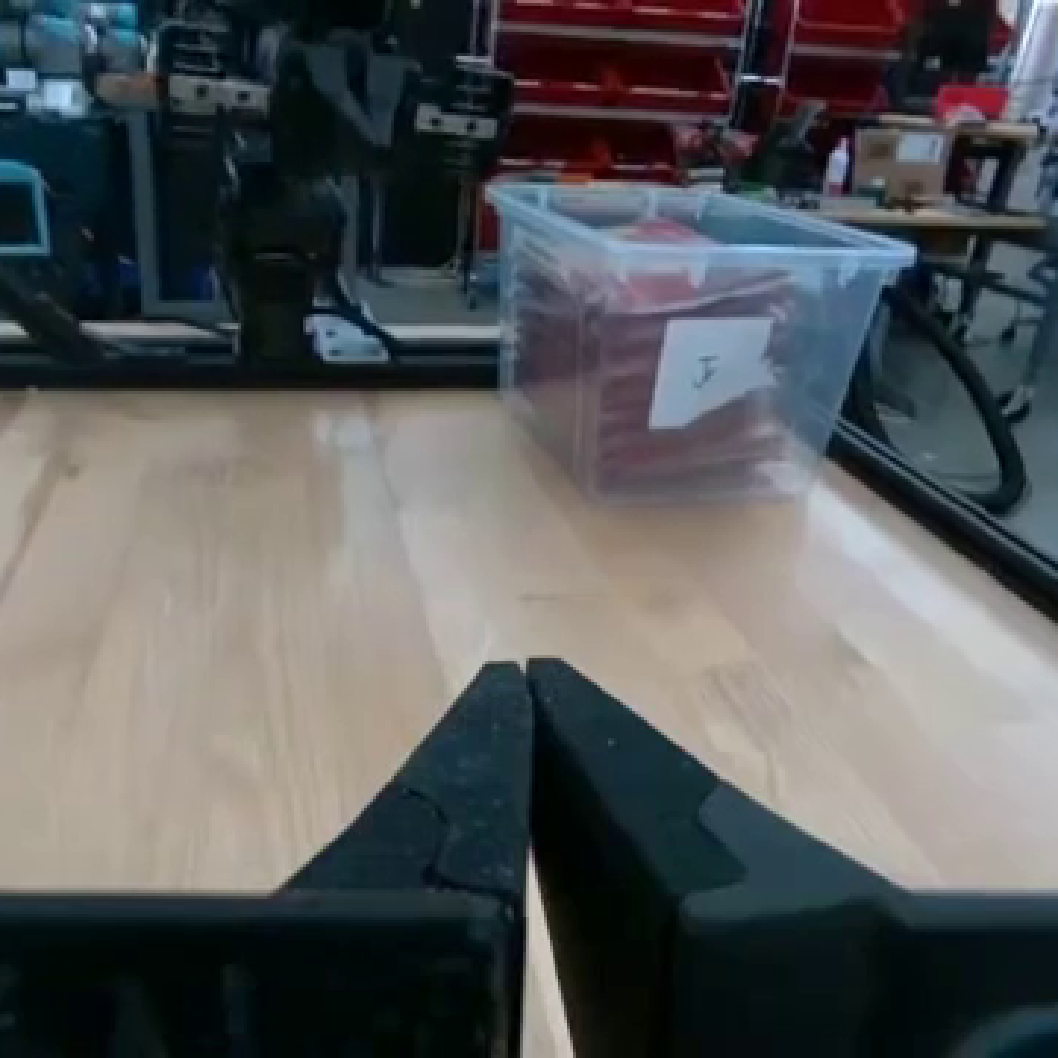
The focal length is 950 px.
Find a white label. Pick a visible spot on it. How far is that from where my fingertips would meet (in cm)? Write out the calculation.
Where the fingertips would meet: pixel (516, 697), depth ≈ 10.9 cm
White label: pixel (718, 368), depth ≈ 50.7 cm
Forward = object depth − fingertip depth = 50.7 − 10.9 = 39.8 cm
Right of the fingertips ≈ 14.7 cm
Down from the fingertips ≈ -10.7 cm
Total distance = √(forward² + right² + down²) = √(39.8² + 14.7² + (-10.7)²) = 43.8 cm
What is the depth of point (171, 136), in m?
0.47
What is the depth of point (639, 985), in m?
0.07
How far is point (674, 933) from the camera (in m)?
0.06
